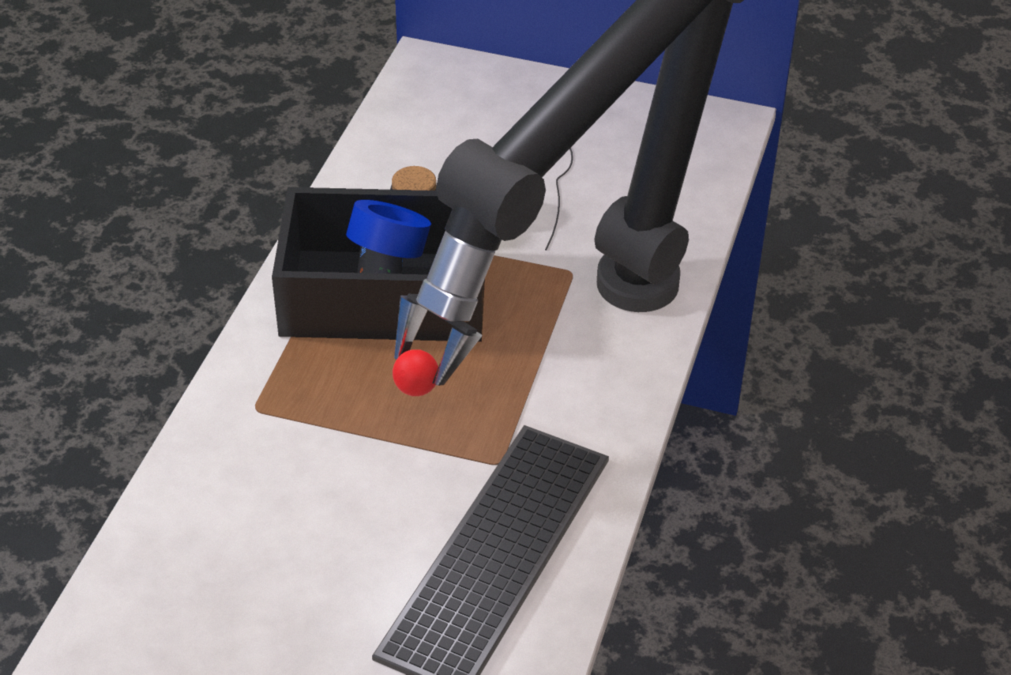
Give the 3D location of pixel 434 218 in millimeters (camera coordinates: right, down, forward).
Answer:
(-107, -180, 2670)

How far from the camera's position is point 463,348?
2.275 metres

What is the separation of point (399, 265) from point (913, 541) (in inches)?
49.35

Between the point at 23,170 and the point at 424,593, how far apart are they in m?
2.204

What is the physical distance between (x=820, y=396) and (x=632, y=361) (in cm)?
111.5

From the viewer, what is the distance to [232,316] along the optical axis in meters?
2.626

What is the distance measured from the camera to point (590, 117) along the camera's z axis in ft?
7.470

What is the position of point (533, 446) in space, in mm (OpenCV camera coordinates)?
(39, 151, 2425)

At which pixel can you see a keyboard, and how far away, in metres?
(492, 558), 2.286 metres

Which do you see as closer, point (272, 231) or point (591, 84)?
point (591, 84)

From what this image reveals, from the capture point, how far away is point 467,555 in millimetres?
2290

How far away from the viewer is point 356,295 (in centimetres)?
252.9

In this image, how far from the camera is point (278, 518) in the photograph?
2353mm

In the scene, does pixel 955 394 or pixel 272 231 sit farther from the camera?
pixel 272 231

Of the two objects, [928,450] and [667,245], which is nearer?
[667,245]

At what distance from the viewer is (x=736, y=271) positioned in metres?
3.279

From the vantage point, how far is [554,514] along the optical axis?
233.9cm

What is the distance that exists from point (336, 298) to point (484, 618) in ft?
1.844
